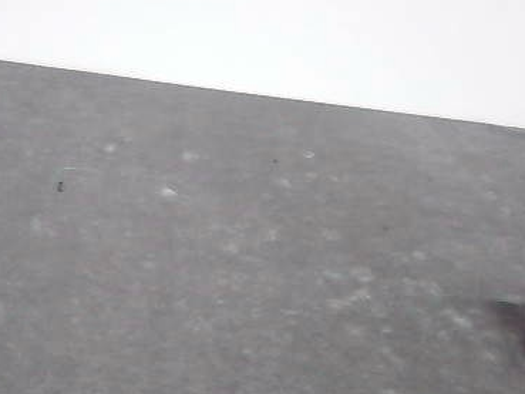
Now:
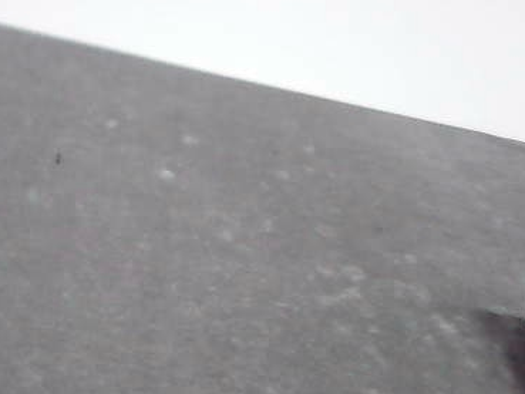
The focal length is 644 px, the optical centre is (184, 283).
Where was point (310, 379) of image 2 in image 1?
[326, 384]
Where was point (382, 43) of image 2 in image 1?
[373, 43]
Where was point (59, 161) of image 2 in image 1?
[60, 189]
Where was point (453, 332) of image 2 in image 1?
[467, 325]
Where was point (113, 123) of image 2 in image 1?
[112, 146]
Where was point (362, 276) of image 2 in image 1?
[371, 277]
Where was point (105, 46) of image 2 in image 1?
[100, 72]
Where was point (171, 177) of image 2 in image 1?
[172, 194]
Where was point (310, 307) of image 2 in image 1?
[321, 312]
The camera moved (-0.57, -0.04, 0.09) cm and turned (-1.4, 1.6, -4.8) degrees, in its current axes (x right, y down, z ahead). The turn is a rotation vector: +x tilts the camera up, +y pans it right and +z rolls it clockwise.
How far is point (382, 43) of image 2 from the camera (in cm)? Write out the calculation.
Match in image 1: (373, 43)
Lens distortion: small
Corrected for the turn = (373, 43) rotated by (1.4, -1.6, 4.8) degrees = (375, 43)
Parallax in x = 375 - 382 = -7 px, too small to triangulate
Depth by eye: about 68.8 cm
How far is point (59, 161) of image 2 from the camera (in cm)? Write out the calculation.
Match in image 1: (60, 189)
Lens distortion: small
Corrected for the turn = (60, 189) rotated by (1.4, -1.6, 4.8) degrees = (50, 161)
Parallax in x = 50 - 59 = -9 px, too small to triangulate
Depth by eye: about 45.4 cm
